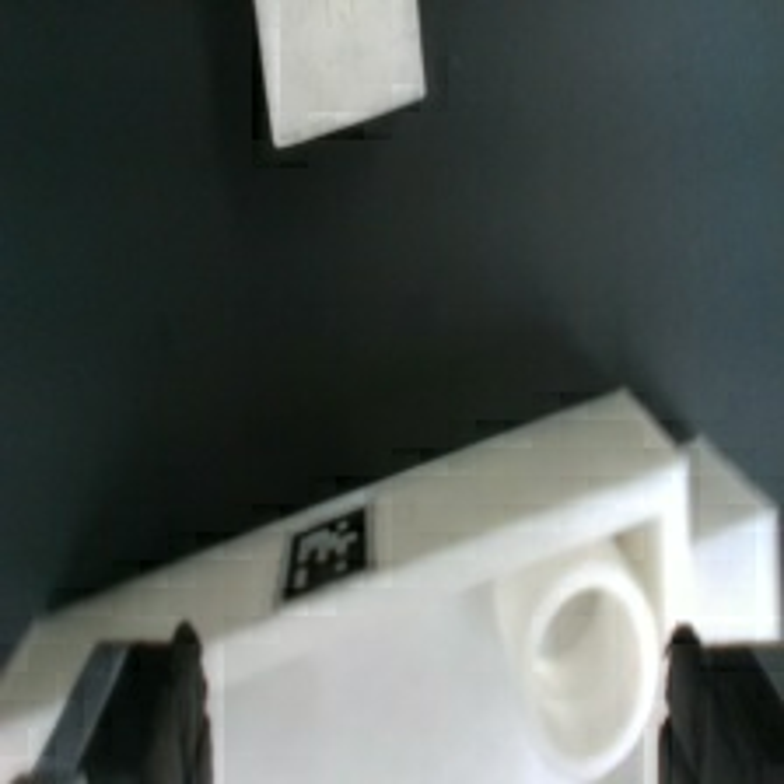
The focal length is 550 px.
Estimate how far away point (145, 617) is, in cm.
14.0
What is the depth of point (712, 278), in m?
0.148
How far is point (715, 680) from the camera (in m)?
0.073
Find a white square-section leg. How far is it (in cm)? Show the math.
Position in the image: (330, 68)
Edges: (266, 74), (422, 60)
Span in the image = √((422 − 266)² + (74 − 60)²) = 157 px
Actual span ≈ 3.0 cm
Depth = focal length × actual span ÷ span in the image = 550 × 3.0 ÷ 157 = 10.5 cm
